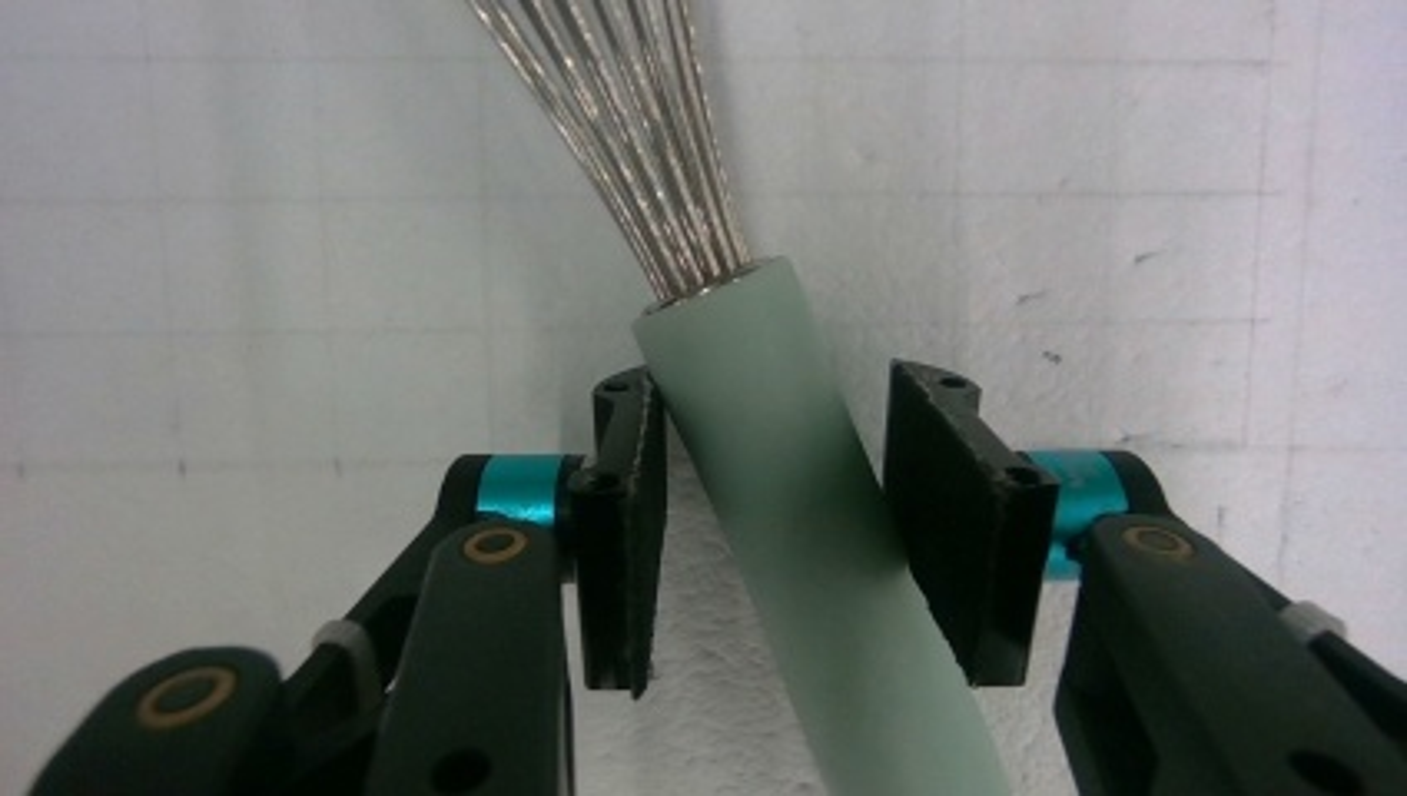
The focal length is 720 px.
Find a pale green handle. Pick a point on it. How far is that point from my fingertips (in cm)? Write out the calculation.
Where the fingertips would meet: pixel (759, 439), depth ≈ 11.2 cm
Pale green handle: pixel (731, 343), depth ≈ 8.0 cm
Ahead = object depth - fingertip depth = 8.0 - 11.2 = -3.2 cm
Right of the fingertips ≈ -0.6 cm
Down from the fingertips ≈ -1.2 cm
Distance = √(ahead² + right² + down²) = √((-3.2)² + (-0.6)² + (-1.2)²) = 3.5 cm
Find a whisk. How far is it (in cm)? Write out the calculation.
Pixel: (602, 58)
Edges: (677, 423), (826, 356)
Apparent size = √((826 - 677)² + (423 - 356)²) = 163 px
True size ≈ 1.9 cm
Depth = focal length × true size / apparent size = 720 × 1.9 / 163 = 8.4 cm
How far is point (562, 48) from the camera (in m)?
0.093
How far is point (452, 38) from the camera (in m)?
0.104
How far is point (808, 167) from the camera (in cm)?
10.8
